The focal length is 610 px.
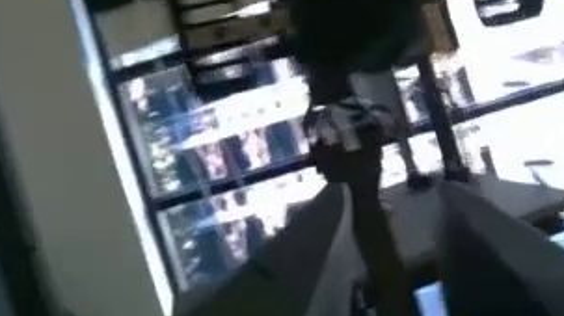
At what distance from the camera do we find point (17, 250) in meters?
0.649

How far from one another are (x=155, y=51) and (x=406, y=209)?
2.608 meters

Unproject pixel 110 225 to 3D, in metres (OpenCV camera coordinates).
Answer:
(-0.979, 0.382, 3.659)

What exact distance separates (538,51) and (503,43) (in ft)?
0.708

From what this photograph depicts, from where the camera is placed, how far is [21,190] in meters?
0.667

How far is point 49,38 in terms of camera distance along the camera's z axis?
11.585 ft

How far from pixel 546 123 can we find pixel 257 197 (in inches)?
70.33

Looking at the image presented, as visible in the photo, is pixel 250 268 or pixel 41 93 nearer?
pixel 250 268

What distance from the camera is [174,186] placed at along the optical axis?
376.9 centimetres

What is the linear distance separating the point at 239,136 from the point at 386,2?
135.00 inches

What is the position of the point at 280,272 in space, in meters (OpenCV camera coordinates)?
(0.000, 0.013, 0.072)

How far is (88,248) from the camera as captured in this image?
12.025 feet

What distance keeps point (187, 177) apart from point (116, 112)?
0.573 m

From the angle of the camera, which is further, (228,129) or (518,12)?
(228,129)

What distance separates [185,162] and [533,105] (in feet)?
6.962

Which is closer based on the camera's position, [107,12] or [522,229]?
[522,229]

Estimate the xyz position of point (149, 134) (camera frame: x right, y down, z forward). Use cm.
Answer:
(-78.5, -14.9, 373.3)

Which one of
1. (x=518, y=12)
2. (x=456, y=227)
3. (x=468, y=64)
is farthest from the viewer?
(x=468, y=64)

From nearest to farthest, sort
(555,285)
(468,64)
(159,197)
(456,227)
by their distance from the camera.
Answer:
(555,285) → (456,227) → (468,64) → (159,197)

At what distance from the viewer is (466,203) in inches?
3.60

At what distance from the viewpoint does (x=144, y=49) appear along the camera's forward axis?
360.2cm

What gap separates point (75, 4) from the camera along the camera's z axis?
3.567m

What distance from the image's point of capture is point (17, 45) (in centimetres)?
352.7
